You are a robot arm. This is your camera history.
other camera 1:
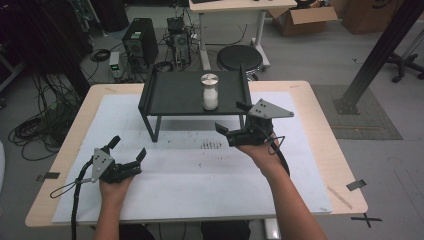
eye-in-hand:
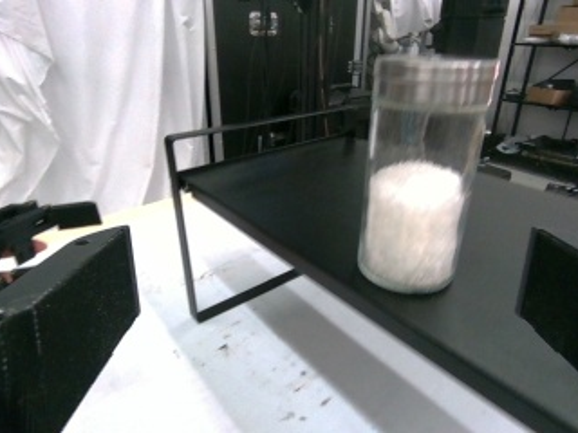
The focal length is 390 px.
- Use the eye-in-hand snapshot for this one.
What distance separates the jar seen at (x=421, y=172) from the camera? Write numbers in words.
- Six inches.
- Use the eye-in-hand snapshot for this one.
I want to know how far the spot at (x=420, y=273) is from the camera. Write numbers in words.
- Seven inches.
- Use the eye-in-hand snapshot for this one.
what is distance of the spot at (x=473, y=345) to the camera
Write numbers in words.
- Six inches.
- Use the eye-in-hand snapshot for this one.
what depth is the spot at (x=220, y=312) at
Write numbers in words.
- Fifteen inches.
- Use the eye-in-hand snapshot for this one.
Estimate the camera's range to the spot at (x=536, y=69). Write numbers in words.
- One hundred twelve inches.
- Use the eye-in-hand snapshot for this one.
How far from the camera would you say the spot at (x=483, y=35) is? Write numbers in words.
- Seventy-four inches.
